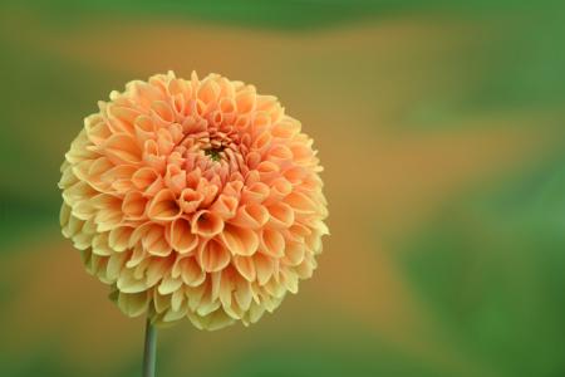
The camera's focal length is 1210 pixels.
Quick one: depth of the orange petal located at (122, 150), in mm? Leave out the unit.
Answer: 404
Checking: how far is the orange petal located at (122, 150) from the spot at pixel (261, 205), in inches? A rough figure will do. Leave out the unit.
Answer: 2
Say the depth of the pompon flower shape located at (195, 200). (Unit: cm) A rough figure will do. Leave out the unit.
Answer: 39
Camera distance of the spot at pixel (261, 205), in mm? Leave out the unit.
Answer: 396
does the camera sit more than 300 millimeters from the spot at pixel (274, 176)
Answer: yes
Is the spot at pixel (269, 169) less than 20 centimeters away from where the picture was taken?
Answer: no
